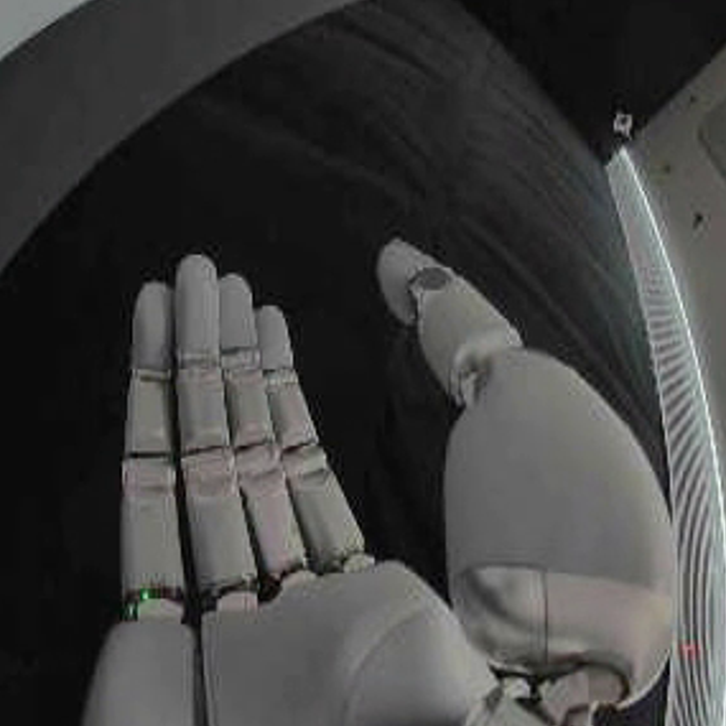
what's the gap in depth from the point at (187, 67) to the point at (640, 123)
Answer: 1833 mm
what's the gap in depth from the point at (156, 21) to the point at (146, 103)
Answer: 51 mm
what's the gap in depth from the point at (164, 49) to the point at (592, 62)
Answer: 1795 mm
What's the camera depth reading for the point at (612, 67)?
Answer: 1986 mm
